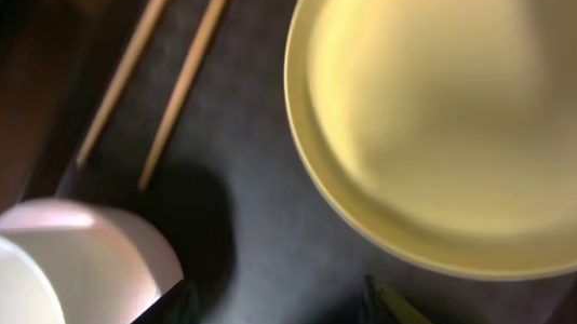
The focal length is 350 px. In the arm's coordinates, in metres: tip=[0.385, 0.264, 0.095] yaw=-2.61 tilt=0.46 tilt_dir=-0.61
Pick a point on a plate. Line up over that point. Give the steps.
Plate: at (454, 82)
Where the gripper would land: (308, 240)
Error right in the image ≈ 0.071 m
Error up in the image ≈ 0.081 m
Image right, in the arm's axes = (cos(yaw), sin(yaw)) = (cos(-2.61), sin(-2.61)) = (-0.862, -0.507)
Image up, in the arm's axes = (-sin(yaw), cos(yaw)) = (0.507, -0.862)
Move = error right × image right + error up × image up = 0.071 × (-0.862, -0.507) + 0.081 × (0.507, -0.862) = (-0.020, -0.106) m
Goal = tip + move = (0.385, 0.264) + (-0.020, -0.106) = (0.365, 0.158) m
Distance to move = √((-0.020)² + (-0.106)²) = 0.108 m
Lined up before the move (within 0.02 m)? 0.108 ≥ 0.02, so no
